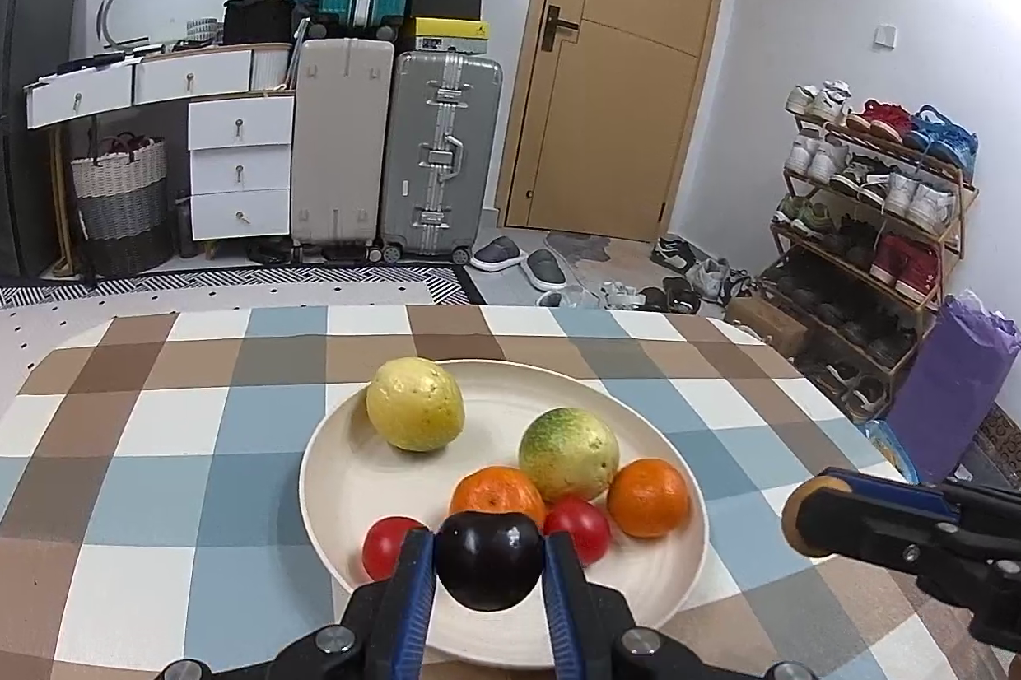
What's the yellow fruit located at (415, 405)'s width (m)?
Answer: Close to 0.051 m.
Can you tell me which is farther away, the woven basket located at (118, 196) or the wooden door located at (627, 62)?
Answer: The wooden door is the more distant one.
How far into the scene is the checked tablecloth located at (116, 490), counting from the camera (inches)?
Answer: About 8.5 in.
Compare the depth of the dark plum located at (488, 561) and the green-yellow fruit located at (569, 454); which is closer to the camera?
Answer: That's the dark plum.
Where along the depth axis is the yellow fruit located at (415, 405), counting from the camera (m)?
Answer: 0.246 m.
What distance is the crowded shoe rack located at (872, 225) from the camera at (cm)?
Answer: Estimated at 120.8 cm.
